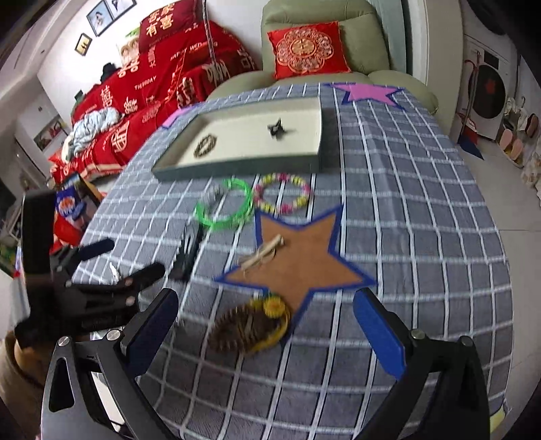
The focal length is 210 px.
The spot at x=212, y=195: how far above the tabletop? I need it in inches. Its height is 0 in.
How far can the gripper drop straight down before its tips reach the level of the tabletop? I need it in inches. I'd estimate 3 in.
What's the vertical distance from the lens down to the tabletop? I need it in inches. The camera is at 8 in.
